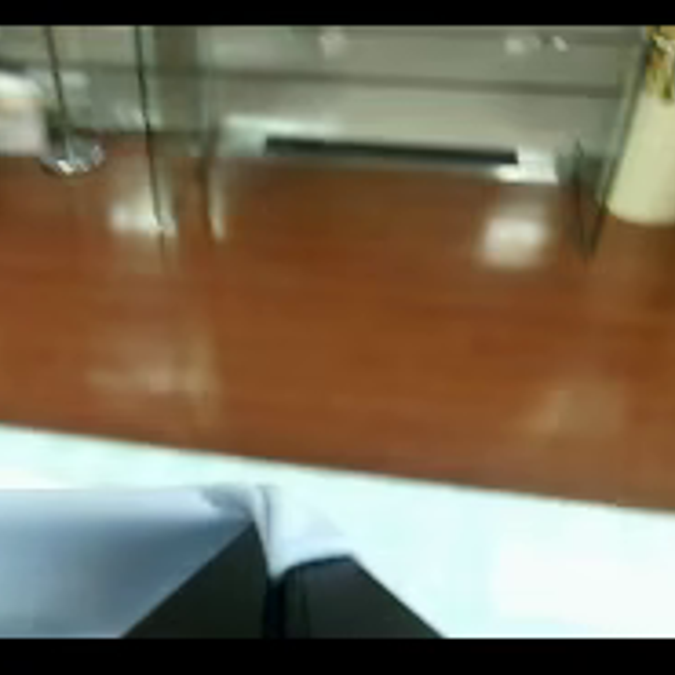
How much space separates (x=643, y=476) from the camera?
0.877 meters

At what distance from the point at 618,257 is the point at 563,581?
0.568m

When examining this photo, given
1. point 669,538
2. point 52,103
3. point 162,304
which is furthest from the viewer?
point 52,103

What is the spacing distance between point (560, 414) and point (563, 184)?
1.711ft

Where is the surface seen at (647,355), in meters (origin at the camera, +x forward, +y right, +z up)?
(1.029, 0.367, -0.023)

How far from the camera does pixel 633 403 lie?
0.963 metres

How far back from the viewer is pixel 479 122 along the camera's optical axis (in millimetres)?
1430

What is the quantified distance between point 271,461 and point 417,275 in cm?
39.1

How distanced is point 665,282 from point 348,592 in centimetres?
108.9

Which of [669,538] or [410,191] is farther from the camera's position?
[410,191]

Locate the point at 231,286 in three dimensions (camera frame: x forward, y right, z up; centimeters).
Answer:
(111.9, -14.2, 6.9)

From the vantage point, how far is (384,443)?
35.48 inches

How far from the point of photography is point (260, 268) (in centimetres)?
115.6

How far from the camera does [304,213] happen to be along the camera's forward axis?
126.9 cm

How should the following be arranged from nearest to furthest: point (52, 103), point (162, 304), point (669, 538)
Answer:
point (669, 538) → point (162, 304) → point (52, 103)

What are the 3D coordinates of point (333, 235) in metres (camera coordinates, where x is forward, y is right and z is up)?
(1.225, -0.006, 0.148)

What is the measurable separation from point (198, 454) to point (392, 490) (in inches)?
8.21

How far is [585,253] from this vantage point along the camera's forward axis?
1196 millimetres

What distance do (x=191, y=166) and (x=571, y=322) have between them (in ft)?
2.149

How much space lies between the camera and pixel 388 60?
4.534 feet

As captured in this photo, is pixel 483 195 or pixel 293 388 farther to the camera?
pixel 483 195

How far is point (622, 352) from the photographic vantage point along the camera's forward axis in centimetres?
103.3
